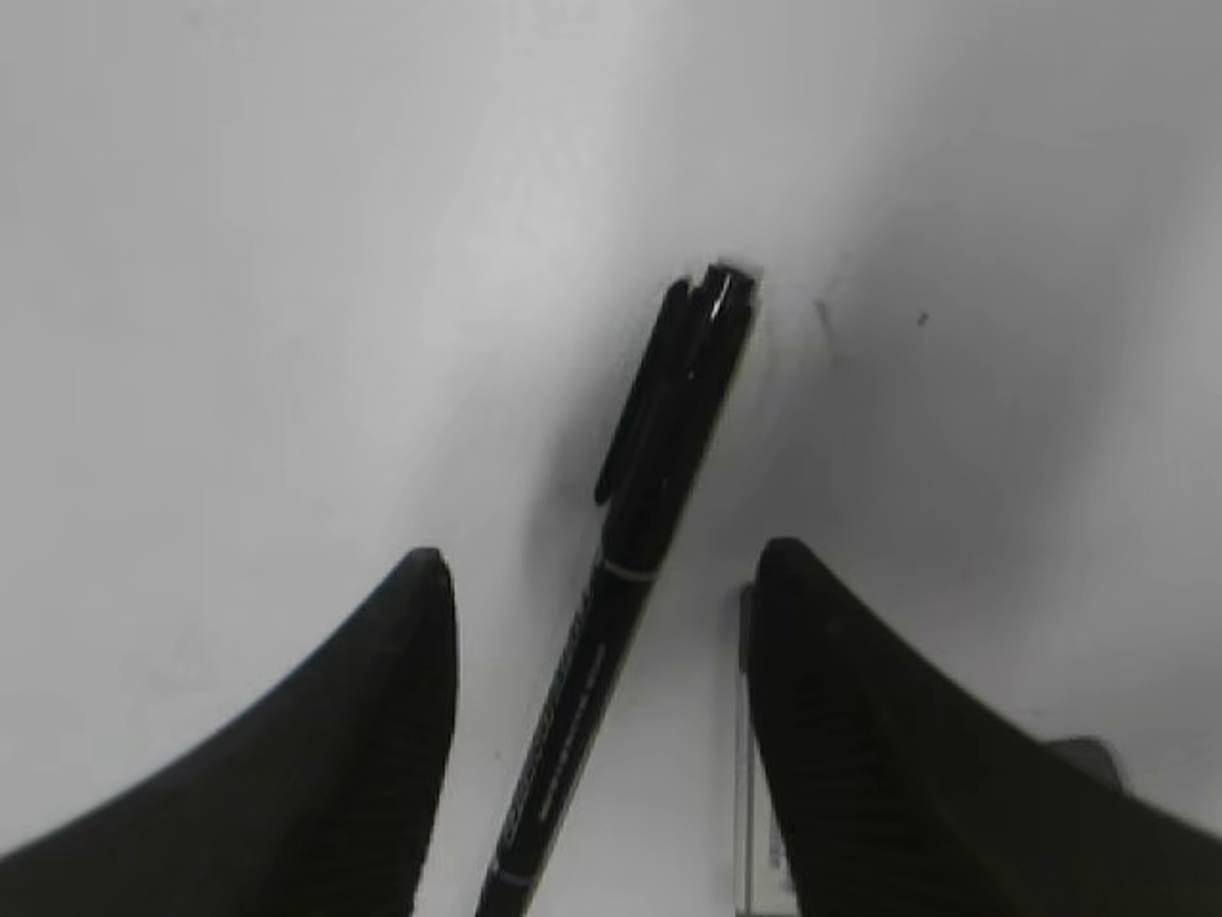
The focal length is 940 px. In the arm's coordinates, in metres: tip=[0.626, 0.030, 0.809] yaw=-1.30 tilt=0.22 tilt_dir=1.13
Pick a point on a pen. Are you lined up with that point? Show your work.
Pen: pixel (631, 574)
Going straight down, the gripper lands at: (622, 564)
Offset right in the image ~ 0.002 m
Offset up in the image ~ -0.001 m
Image right, in the arm's axes = (cos(yaw), sin(yaw)) = (cos(-1.30), sin(-1.30)) = (0.267, -0.964)
Image up, in the arm's axes = (-sin(yaw), cos(yaw)) = (0.964, 0.267)
Move = offset right * image right + offset up * image up = 0.002 * (0.267, -0.964) + (-0.001) * (0.964, 0.267) = (0.000, -0.002) m
Target = tip + move = (0.626, 0.030) + (0.000, -0.002) = (0.626, 0.028) m
Distance to move = sqrt(0.000**2 + (-0.002)**2) = 0.002 m
Lined up (within 0.02 m)? 0.002 < 0.02, so yes
